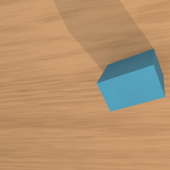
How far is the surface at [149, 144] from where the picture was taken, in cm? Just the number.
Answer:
22.7
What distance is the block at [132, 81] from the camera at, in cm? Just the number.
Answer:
15.4
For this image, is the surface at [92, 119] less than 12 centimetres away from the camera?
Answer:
no
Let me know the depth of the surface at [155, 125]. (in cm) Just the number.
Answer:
21.4
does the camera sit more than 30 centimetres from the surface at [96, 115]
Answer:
no
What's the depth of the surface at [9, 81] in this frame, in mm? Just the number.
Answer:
246
